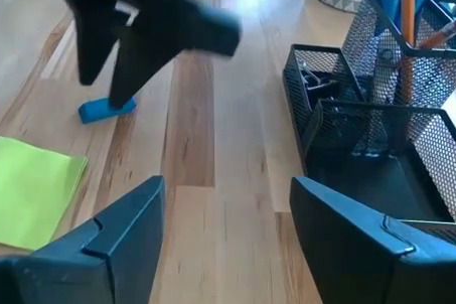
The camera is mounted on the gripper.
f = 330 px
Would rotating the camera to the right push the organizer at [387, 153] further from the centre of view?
no
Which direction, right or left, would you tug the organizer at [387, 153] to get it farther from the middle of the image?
right
